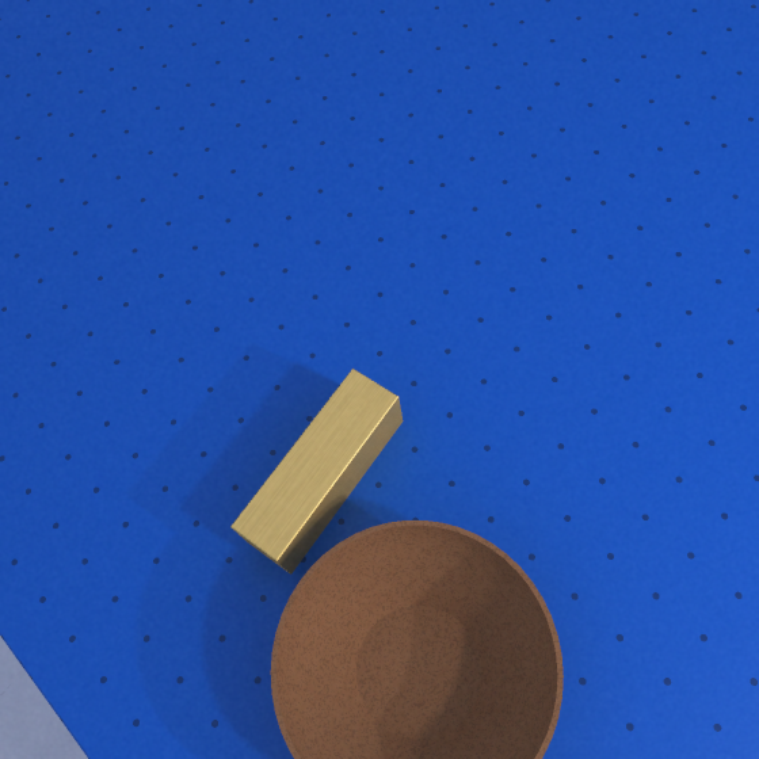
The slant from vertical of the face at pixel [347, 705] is 47 deg.
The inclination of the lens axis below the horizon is 65 deg.
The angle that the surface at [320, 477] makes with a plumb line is 90 deg.
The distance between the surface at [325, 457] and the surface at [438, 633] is 15.0 centimetres.
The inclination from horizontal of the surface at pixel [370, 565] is 52 deg.
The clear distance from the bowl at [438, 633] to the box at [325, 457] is 2.5 centimetres.
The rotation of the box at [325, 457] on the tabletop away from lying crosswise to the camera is 55 deg.
